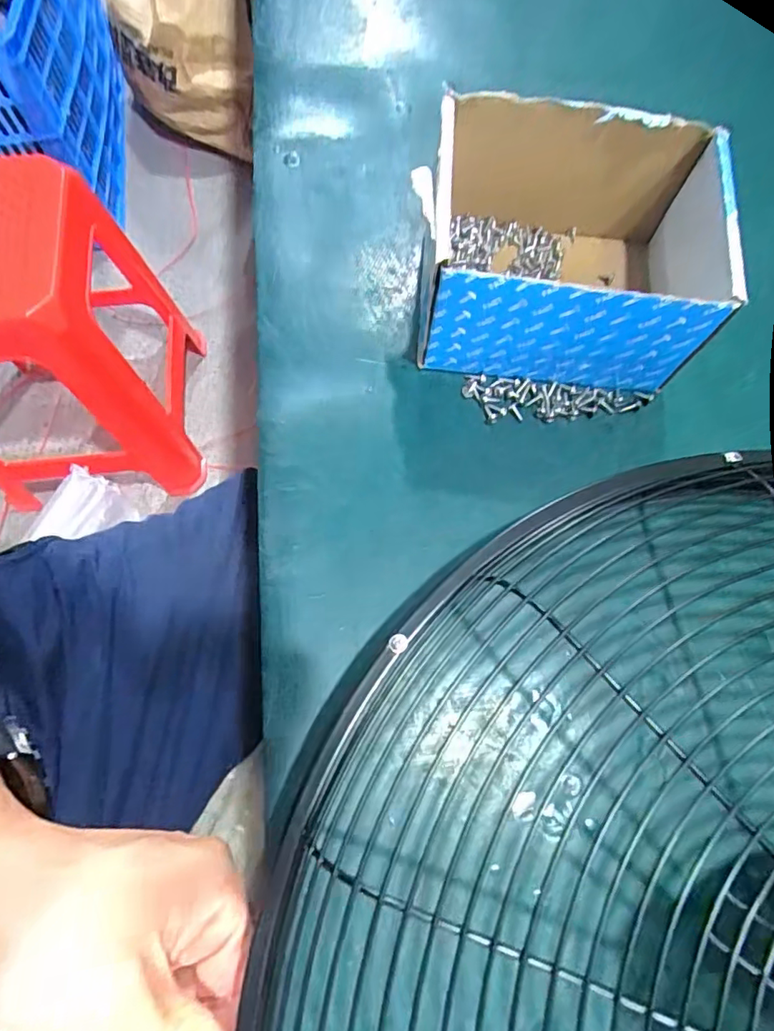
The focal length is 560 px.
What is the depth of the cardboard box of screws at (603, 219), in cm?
27.6
